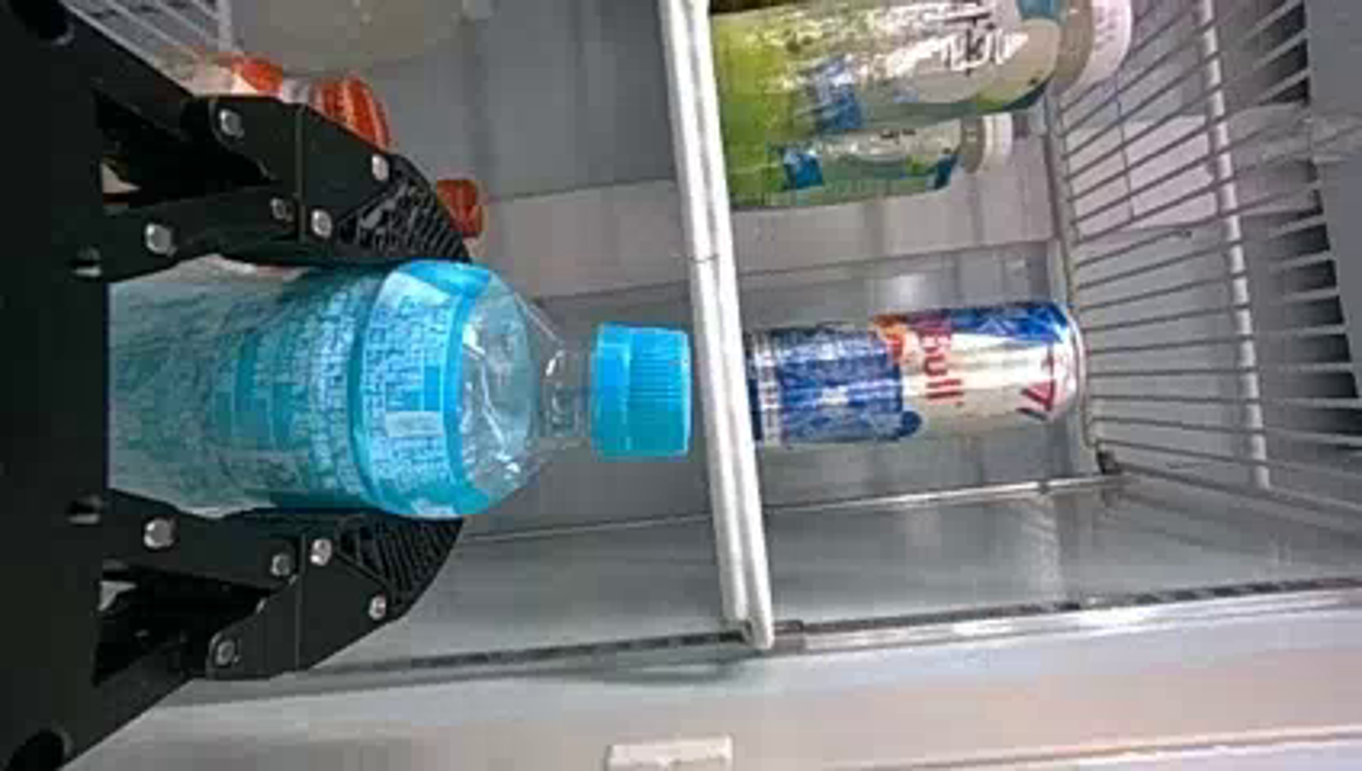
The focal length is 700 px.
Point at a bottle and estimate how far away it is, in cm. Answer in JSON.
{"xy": [342, 390], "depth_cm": 13.6}
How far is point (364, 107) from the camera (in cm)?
30.7
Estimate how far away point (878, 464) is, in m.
0.57
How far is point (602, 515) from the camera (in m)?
0.57
